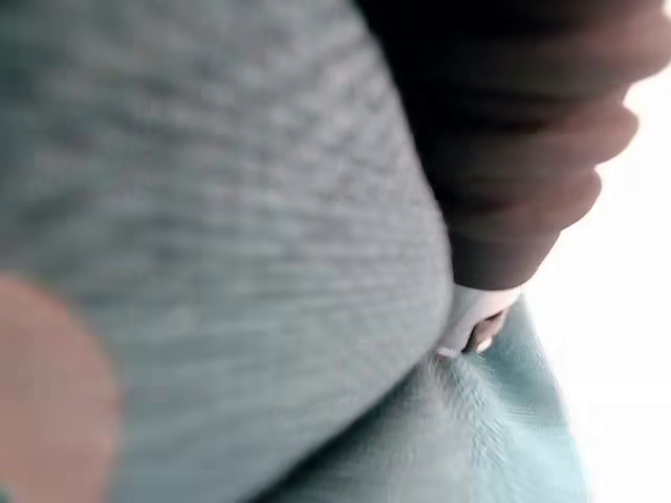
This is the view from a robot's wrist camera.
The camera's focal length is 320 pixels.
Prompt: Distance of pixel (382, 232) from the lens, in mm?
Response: Roughly 61 millimetres from the viewpoint.

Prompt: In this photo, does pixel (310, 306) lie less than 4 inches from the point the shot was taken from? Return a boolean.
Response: True

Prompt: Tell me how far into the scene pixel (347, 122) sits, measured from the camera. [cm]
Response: 5.1 centimetres.

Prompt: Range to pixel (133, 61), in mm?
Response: About 27 millimetres.

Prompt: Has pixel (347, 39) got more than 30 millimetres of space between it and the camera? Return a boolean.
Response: True

